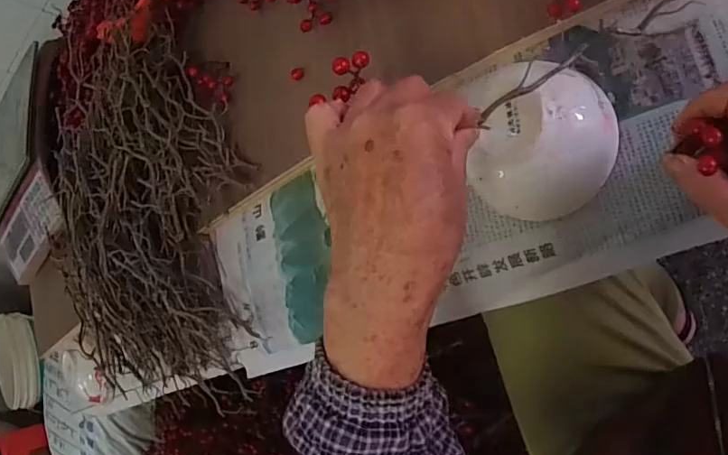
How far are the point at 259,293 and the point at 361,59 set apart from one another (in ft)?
0.945

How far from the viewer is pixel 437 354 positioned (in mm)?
643

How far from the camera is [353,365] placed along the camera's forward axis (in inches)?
10.40

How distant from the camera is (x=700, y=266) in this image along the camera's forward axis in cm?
70.5

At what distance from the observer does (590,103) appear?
0.330 m

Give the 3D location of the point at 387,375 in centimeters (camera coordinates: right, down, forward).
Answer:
(0.9, 7.0, 26.2)

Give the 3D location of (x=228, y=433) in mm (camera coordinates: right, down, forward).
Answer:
(-253, 335, 888)

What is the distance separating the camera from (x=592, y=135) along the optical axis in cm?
32.7

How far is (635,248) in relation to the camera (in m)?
0.344

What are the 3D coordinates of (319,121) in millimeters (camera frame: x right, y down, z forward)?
(-26, -55, 296)

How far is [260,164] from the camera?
0.517 metres

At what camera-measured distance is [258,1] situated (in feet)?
1.824

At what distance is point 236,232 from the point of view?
0.574 m
